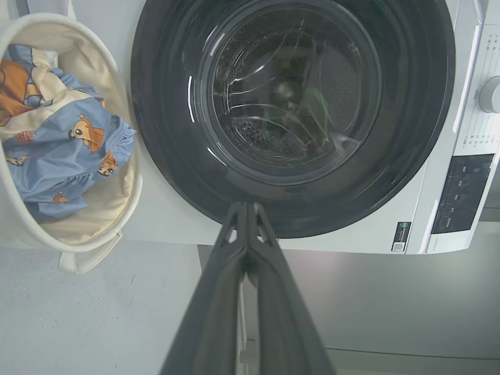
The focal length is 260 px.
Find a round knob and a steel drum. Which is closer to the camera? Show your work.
Round knob: at (497, 95), depth ≈ 36.6 cm
Steel drum: at (287, 135), depth ≈ 46.6 cm
Depths: 36.6 < 46.6
Answer: round knob
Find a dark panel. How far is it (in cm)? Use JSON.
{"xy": [461, 193], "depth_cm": 44.3}
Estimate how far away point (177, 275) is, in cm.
116.7
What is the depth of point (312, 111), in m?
0.442
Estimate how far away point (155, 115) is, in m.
0.423
